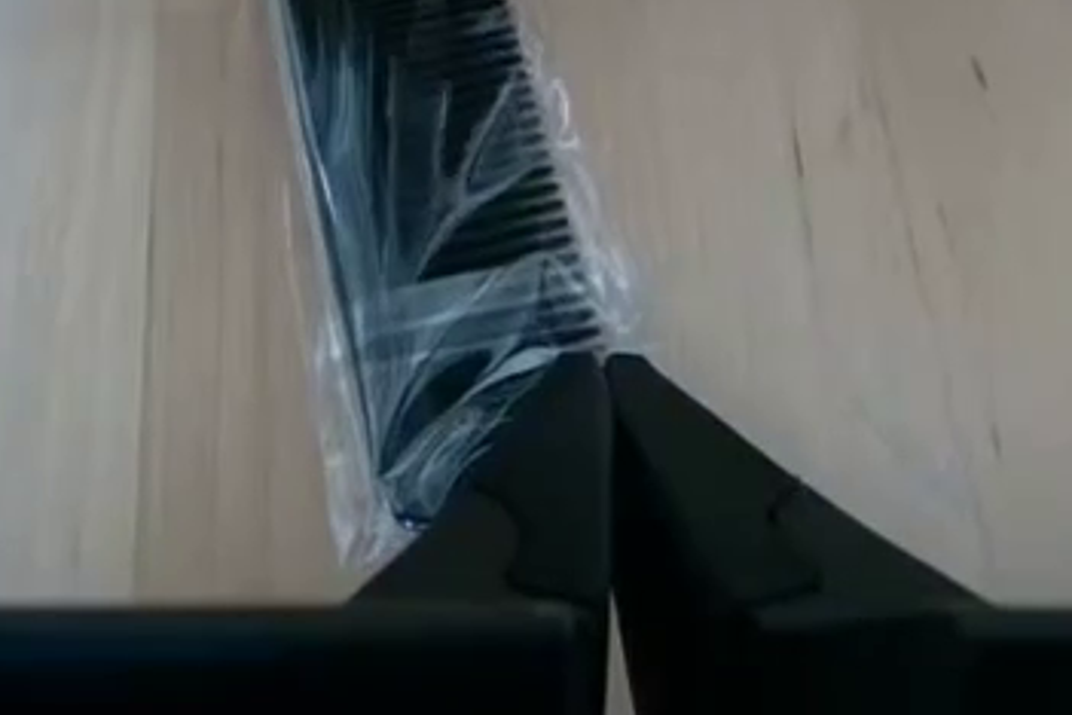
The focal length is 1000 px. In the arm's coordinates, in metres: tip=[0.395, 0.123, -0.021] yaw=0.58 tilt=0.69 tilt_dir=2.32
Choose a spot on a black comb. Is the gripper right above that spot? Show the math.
Black comb: at (462, 282)
Spot straight below the gripper: (610, 402)
Error right in the picture ≈ -0.015 m
Error up in the picture ≈ 0.011 m
Picture right, in the arm's axes = (cos(yaw), sin(yaw)) = (cos(0.58), sin(0.58)) = (0.836, 0.548)
Picture up, in the arm's axes = (-sin(yaw), cos(yaw)) = (-0.548, 0.836)
Move = error right · picture right + error up · picture up = -0.015 · (0.836, 0.548) + 0.011 · (-0.548, 0.836) = (-0.019, 0.001) m
Goal = tip + move = (0.395, 0.123) + (-0.019, 0.001) = (0.376, 0.124) m
Length of the move = √((-0.019)² + 0.001²) = 0.019 m
Lined up (within 0.02 m)? 0.019 < 0.02, so yes
